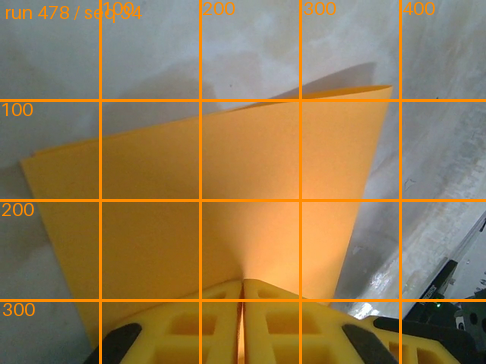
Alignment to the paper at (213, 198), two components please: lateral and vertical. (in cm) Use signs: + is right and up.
-0.6, 3.9
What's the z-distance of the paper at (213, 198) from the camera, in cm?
6.8
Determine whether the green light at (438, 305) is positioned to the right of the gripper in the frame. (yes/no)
Yes
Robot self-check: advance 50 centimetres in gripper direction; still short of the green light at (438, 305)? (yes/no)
No
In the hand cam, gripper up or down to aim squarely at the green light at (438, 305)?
down
